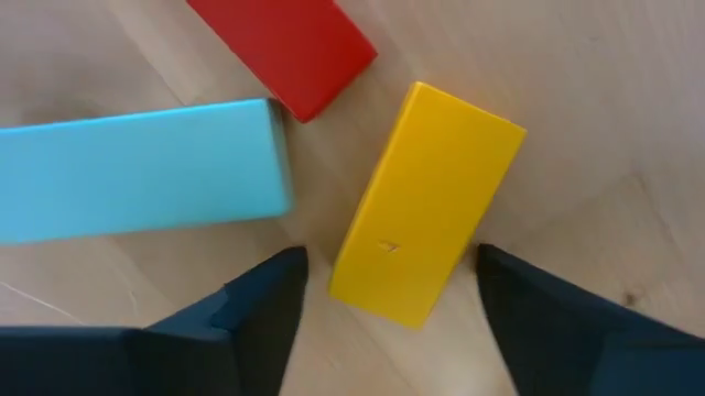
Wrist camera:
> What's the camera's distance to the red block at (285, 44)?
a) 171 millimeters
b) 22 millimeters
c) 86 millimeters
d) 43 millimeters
c) 86 millimeters
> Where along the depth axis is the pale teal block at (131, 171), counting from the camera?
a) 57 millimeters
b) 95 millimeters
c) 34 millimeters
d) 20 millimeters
b) 95 millimeters
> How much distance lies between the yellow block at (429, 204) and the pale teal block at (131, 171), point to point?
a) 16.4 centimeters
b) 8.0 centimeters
b) 8.0 centimeters
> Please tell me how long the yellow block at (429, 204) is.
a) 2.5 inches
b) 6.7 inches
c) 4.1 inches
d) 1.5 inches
a) 2.5 inches
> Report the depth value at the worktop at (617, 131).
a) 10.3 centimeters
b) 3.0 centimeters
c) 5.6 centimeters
a) 10.3 centimeters
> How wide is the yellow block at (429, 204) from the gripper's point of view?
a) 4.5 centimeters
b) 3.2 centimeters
b) 3.2 centimeters
